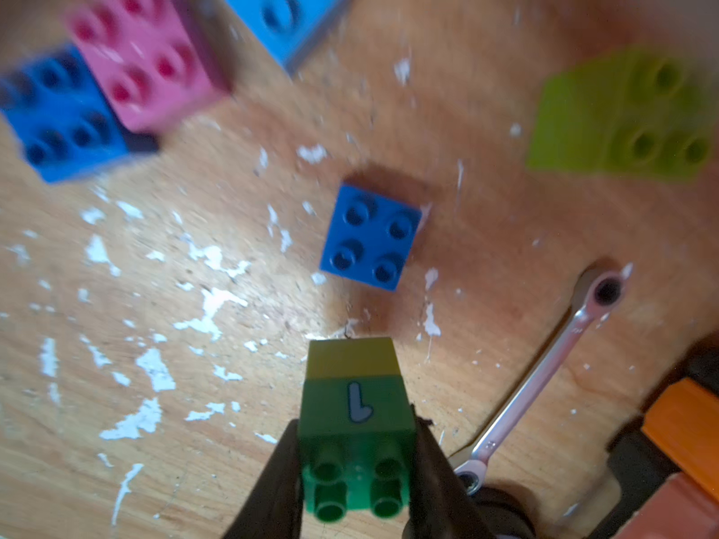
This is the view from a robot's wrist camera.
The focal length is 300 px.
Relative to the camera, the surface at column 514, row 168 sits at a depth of 5in.
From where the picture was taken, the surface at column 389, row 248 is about 4in away.
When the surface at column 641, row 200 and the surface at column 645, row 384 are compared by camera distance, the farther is the surface at column 645, row 384.
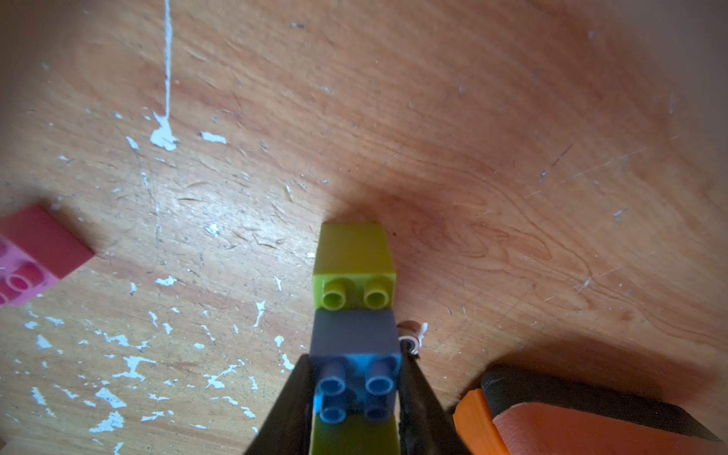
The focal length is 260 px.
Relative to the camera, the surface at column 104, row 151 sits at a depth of 4in.
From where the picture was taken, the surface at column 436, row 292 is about 6in away.
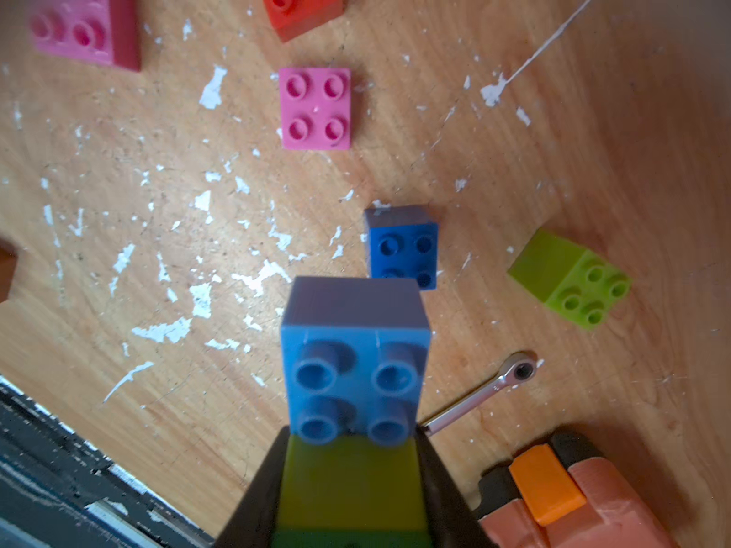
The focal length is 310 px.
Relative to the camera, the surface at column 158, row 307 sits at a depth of 7in.
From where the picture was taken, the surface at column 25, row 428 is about 8in away.
